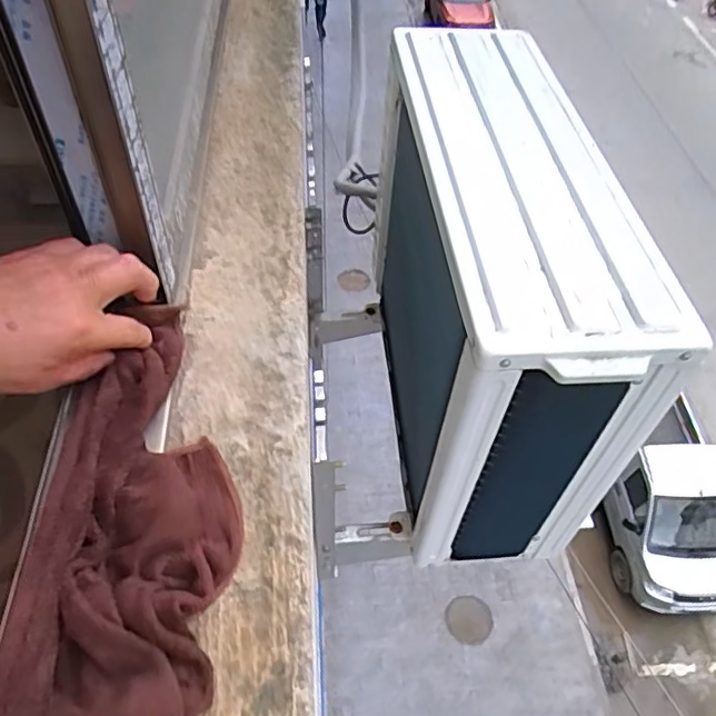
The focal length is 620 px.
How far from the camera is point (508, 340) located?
59.7 cm

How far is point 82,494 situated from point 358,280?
3.312ft

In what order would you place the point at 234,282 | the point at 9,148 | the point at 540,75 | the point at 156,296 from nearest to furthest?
the point at 156,296 < the point at 234,282 < the point at 540,75 < the point at 9,148

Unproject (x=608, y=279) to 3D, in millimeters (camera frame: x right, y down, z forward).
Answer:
(261, -82, 641)

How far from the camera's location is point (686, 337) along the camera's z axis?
607 mm

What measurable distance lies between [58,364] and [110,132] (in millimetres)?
147

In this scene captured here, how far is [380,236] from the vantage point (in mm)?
1279

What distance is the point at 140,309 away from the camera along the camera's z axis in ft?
1.514

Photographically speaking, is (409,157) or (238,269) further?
(409,157)

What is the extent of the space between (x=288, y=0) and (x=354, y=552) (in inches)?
33.70

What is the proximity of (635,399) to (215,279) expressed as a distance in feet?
1.503

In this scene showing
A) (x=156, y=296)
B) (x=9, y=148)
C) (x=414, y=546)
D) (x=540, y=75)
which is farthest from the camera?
(x=9, y=148)

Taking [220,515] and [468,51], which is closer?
[220,515]

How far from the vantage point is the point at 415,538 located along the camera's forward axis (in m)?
0.989

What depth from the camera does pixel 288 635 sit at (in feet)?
1.201

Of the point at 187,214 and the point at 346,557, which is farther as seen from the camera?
the point at 346,557

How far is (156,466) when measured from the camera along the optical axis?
400 millimetres

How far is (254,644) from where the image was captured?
1.184 feet

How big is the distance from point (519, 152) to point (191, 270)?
492 millimetres

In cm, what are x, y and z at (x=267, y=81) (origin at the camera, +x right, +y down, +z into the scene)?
(-11.0, -33.7, 76.1)

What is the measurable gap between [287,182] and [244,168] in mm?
49

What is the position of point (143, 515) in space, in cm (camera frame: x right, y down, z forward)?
(-12.7, 9.3, 36.9)

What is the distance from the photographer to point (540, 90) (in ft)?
2.920
